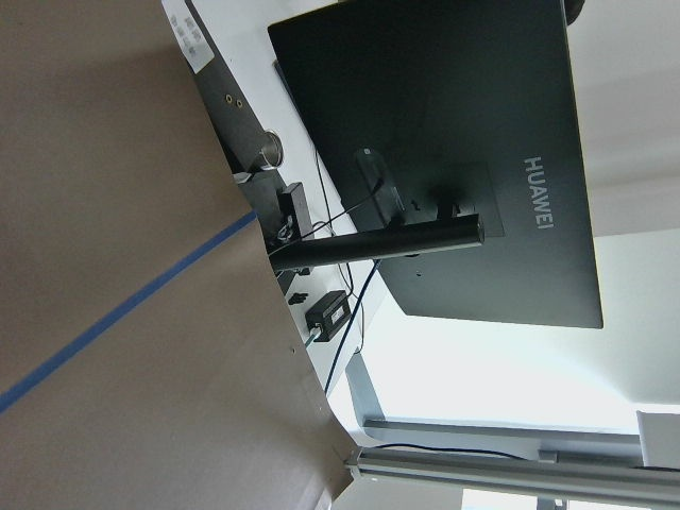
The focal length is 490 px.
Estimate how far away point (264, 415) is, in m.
0.55
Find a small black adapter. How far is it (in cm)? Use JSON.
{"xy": [329, 313], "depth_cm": 81.6}
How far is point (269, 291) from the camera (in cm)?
58.3
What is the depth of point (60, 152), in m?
0.37
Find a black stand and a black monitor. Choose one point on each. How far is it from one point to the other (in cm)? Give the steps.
Black stand: pixel (372, 245), depth ~ 61.5 cm
Black monitor: pixel (456, 96), depth ~ 53.3 cm
Gap across the image ~ 18.3 cm
Depth gap = 61.5 - 53.3 = 8.2 cm
Straight-line distance = sqrt(gap across the image**2 + depth gap**2) = sqrt(18.3**2 + 8.2**2) = 20.1 cm
